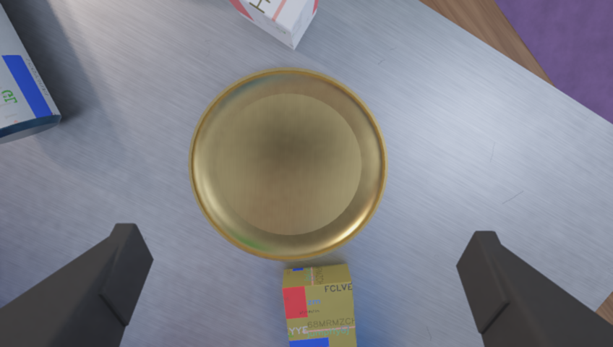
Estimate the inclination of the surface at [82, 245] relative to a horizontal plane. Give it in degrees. 0 deg
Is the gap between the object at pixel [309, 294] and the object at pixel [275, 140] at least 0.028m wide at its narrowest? No
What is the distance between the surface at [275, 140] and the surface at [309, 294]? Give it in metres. 0.128m
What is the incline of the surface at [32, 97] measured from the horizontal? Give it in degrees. 73 deg
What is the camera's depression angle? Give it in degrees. 76 deg
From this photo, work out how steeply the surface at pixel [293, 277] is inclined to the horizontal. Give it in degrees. 90 deg
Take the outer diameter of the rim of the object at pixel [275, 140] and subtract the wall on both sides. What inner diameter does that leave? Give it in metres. 0.153m
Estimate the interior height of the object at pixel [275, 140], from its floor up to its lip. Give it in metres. 0.011m
